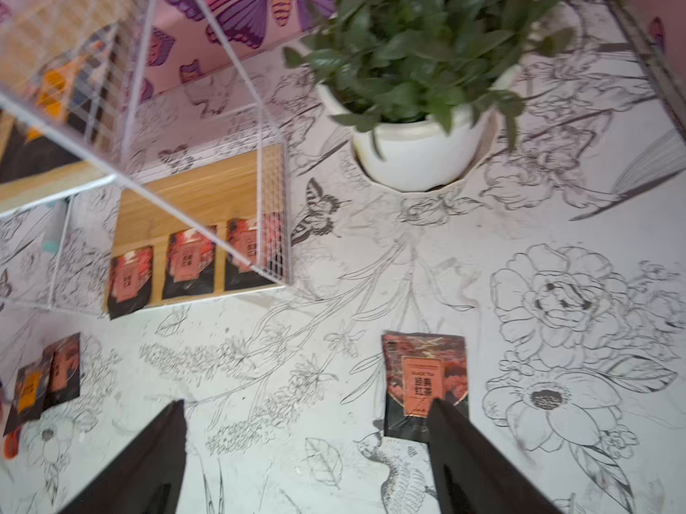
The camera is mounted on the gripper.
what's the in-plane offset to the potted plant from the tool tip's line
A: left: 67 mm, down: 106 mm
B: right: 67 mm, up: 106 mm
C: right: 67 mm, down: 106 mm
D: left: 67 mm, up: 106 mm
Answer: B
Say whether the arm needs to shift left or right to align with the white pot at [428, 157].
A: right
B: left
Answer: A
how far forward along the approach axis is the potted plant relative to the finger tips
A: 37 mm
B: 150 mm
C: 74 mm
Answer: B
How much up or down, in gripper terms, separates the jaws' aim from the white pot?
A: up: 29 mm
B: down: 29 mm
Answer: A
